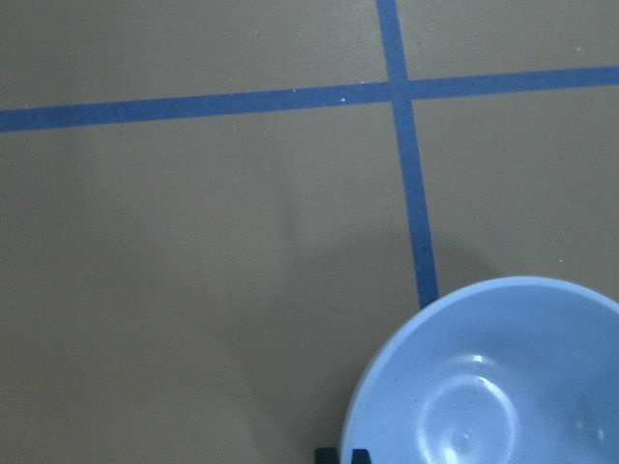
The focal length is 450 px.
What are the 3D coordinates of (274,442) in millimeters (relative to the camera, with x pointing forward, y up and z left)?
(197, -91, 15)

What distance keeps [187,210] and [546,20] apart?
0.669 ft

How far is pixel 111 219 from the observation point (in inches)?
7.80

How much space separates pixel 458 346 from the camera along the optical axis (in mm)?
191

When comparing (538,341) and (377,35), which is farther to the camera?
(377,35)

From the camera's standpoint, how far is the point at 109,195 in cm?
19.9

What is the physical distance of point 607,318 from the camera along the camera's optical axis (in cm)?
17.4

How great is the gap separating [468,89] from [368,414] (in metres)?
0.16

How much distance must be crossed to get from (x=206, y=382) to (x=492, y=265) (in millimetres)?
143

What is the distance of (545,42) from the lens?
0.746ft

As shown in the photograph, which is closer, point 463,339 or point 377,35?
point 463,339

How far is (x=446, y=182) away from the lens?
216 millimetres

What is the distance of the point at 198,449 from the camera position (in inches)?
7.62

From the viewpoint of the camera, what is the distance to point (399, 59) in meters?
0.22

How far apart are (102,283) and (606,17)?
0.926 ft

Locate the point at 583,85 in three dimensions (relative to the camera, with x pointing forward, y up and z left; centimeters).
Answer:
(22.7, 7.6, -13.9)

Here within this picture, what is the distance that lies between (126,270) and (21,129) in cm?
7.8

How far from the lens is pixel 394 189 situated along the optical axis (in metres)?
0.21

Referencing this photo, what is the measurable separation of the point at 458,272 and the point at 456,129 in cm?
6.9

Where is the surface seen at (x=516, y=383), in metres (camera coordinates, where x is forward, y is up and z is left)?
(0.195, -0.065, -0.090)
